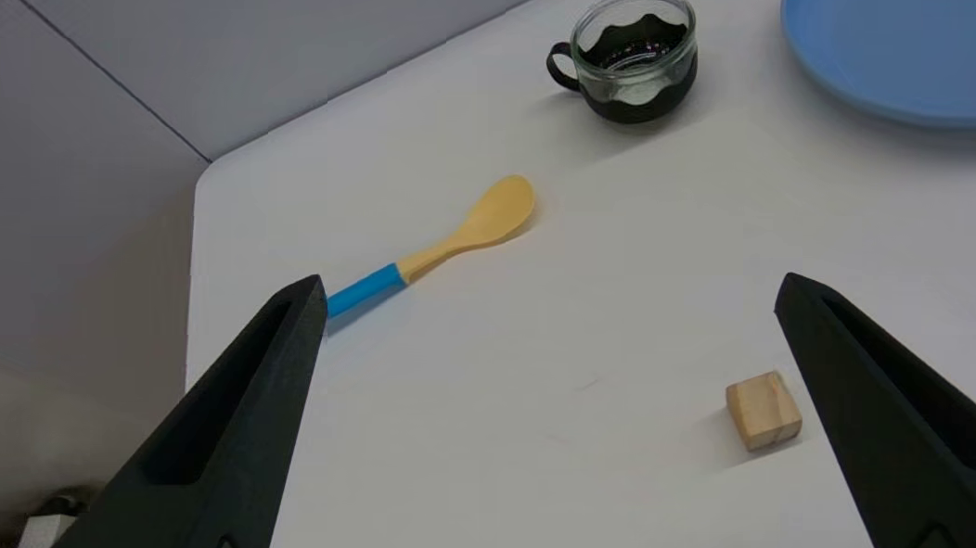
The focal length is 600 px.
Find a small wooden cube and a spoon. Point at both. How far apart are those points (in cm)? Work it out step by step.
Small wooden cube: at (763, 408), depth ≈ 26.5 cm
Spoon: at (503, 209), depth ≈ 38.9 cm
Offset in the image plane ≈ 16.2 cm
Depth offset = 38.9 - 26.5 = 12.4 cm
Distance = sqrt(offset in the image plane^2 + depth offset^2) = sqrt(16.2^2 + 12.4^2) = 20.4 cm
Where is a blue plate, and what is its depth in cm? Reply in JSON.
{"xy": [940, 51], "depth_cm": 33.8}
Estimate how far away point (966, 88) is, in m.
0.322
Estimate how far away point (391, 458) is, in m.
0.344
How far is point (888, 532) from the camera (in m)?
0.086
